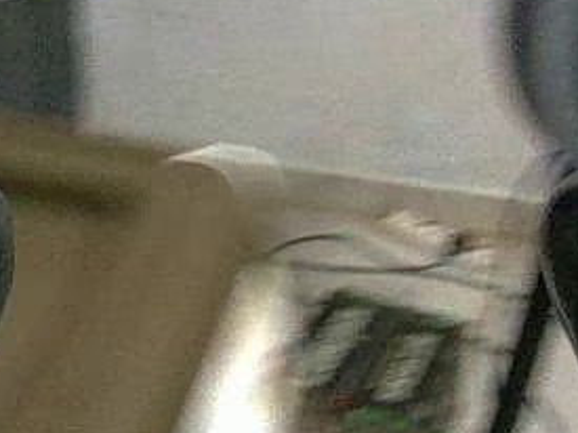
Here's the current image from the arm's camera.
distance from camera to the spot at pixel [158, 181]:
313 mm
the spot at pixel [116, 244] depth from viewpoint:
281 mm
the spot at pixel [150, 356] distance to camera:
236 mm
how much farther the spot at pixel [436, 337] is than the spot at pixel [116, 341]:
819 mm
